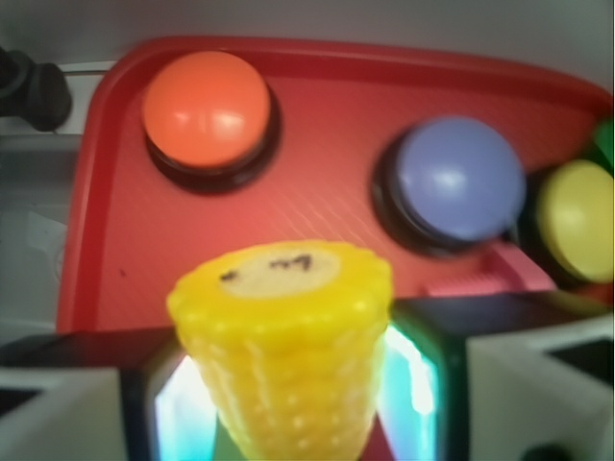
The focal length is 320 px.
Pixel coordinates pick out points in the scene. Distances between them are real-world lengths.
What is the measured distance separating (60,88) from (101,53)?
0.038 m

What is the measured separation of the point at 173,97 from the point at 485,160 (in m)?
0.173

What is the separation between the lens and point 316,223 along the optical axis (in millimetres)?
197

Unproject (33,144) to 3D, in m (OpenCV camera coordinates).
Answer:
(-0.180, -0.063, 0.206)

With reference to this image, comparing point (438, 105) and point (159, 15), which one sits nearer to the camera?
point (159, 15)

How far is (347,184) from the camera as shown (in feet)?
0.659

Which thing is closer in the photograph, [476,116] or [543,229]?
[543,229]

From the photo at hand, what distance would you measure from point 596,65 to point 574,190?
10.7 cm

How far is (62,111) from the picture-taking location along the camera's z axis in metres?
0.202

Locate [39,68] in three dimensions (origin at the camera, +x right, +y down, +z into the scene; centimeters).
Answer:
(-15.5, -10.3, 17.7)

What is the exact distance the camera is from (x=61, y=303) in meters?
0.174

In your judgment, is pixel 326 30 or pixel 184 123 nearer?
pixel 184 123

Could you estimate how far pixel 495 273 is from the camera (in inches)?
7.06

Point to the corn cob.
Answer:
[284, 350]

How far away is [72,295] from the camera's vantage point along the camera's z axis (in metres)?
0.175

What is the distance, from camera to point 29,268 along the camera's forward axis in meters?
0.251

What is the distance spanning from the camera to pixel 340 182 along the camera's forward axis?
7.91 inches

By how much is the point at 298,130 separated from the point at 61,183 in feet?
0.625
